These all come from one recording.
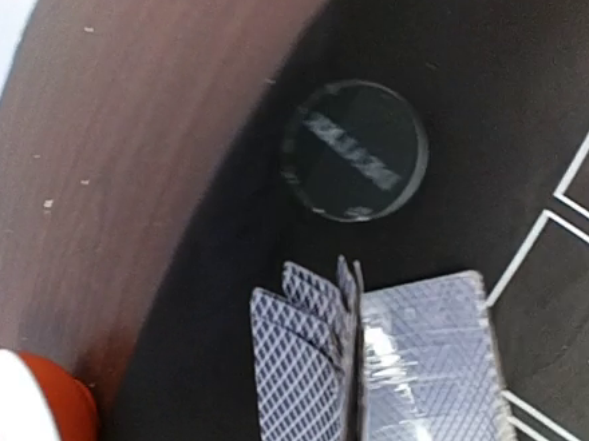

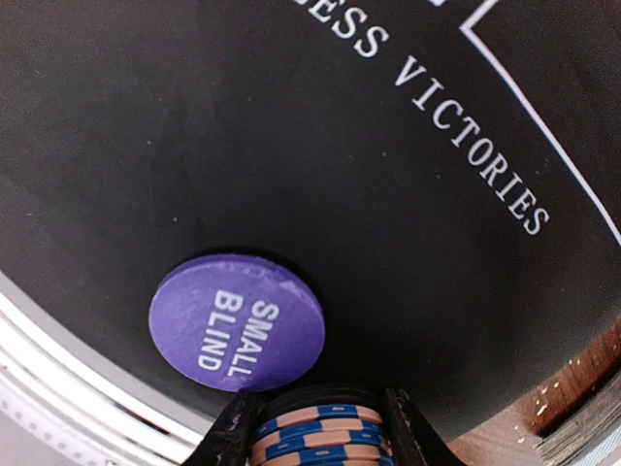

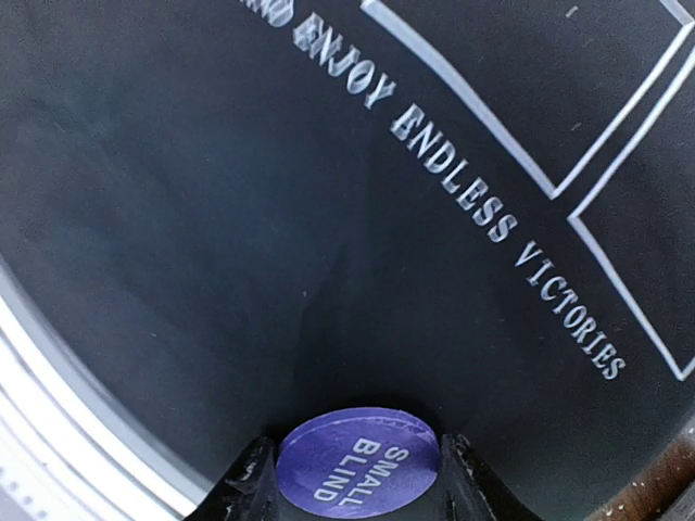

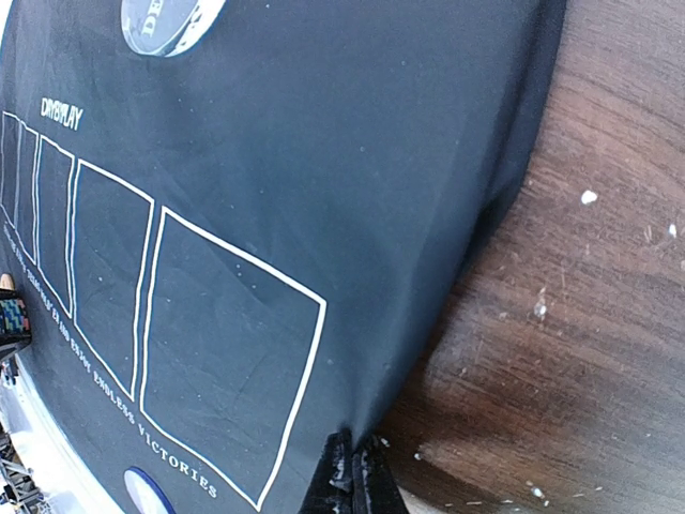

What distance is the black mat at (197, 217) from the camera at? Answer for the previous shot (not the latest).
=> 3.4 inches.
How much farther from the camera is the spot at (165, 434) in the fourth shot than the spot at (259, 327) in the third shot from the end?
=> 2.3 inches.
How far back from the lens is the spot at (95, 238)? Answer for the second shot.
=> 2.9 inches.
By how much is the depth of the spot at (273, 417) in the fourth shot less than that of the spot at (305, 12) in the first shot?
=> 4.4 inches.
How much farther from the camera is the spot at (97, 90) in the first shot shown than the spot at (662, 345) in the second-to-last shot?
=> 8.0 inches.
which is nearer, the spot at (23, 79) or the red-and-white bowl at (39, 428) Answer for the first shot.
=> The red-and-white bowl at (39, 428).
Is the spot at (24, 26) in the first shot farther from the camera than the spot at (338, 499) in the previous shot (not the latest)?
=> Yes.
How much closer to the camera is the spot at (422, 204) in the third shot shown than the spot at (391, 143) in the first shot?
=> 3.7 inches.
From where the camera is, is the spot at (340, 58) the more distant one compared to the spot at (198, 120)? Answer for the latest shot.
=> No.
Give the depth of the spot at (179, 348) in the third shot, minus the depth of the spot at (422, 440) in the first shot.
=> -2.7 inches.
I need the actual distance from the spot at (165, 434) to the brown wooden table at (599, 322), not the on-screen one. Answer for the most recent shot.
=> 6.5 inches.
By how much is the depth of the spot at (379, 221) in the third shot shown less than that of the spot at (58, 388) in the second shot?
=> 0.8 inches.
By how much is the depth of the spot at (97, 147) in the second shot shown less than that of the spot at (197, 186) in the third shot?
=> 0.8 inches.
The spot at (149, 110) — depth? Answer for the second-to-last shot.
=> 3.2 inches.
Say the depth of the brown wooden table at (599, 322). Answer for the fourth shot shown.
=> 2.6 inches.
